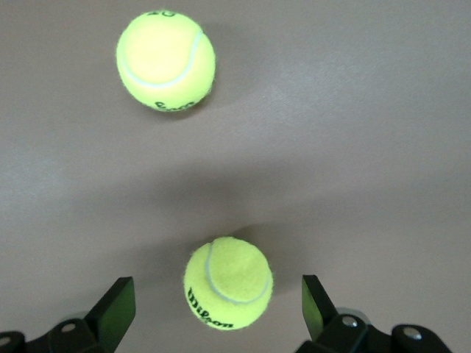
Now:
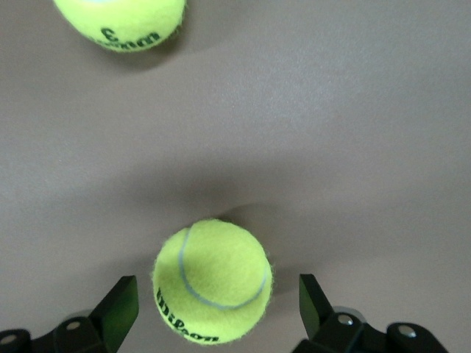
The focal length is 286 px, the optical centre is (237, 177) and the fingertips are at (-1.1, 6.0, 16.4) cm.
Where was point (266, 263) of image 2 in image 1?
[268, 271]
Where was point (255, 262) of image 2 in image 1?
[260, 271]
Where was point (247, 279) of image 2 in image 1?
[255, 283]
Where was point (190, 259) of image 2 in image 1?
[214, 267]
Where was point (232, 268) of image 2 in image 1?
[244, 274]
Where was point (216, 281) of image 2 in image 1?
[232, 283]
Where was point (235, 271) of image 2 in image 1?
[246, 277]
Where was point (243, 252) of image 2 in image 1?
[252, 263]
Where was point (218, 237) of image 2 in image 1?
[234, 251]
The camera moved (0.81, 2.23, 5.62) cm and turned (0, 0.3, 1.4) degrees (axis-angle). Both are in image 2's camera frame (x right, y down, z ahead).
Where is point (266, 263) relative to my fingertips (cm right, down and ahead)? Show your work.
In image 1: (268, 271)
Lens distortion: small
Without the rotation = (268, 271) rotated by (0, -0.3, -1.4) degrees = (269, 270)
Disparity in y = 270 − 263 = 7 px, too small to triangulate
Depth by eye ≈ 15.9 cm
Right of the camera = (x − centre x) × depth ÷ focal length = (266 − 237) × 15.9 ÷ 286 = 1.6 cm
Down from the camera = (y − centre y) × depth ÷ focal length = (263 − 177) × 15.9 ÷ 286 = 4.8 cm
Offset = (right, down, depth) − fingertips = (1.6, 4.8, 15.9) − (-1.1, 6.0, 16.4) = (2.7, -1.2, -0.5) cm
Would the fingertips close on that exact spot? maybe
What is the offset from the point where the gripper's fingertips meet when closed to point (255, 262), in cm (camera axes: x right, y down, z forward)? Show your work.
In image 1: (260, 271)
Lens distortion: small
Without the rotation = (260, 271) rotated by (0, -0.3, -1.4) degrees = (261, 270)
Disparity in y = 270 − 262 = 8 px, too small to triangulate
Depth by eye ≈ 15.1 cm
Right of the camera = (x − centre x) × depth ÷ focal length = (255 − 237) × 15.1 ÷ 286 = 1.0 cm
Down from the camera = (y − centre y) × depth ÷ focal length = (262 − 177) × 15.1 ÷ 286 = 4.5 cm
Offset = (right, down, depth) − fingertips = (1.0, 4.5, 15.1) − (-1.1, 6.0, 16.4) = (2.1, -1.5, -1.3) cm
Would the fingertips close on that exact spot? maybe
